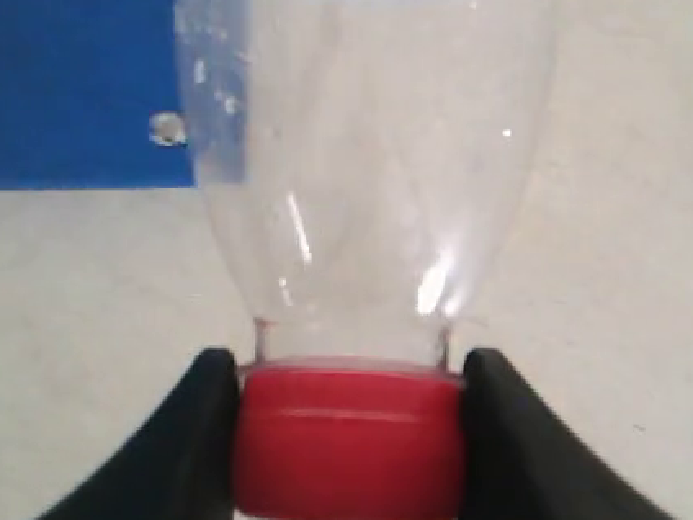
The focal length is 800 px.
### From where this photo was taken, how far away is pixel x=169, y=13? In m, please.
0.186 m.

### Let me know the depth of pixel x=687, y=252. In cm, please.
23.3 cm.

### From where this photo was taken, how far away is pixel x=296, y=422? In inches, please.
3.8 in.

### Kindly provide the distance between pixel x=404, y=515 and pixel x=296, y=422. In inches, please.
0.9 in.

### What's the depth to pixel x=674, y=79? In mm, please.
228 mm.

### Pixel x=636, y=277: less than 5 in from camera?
No.

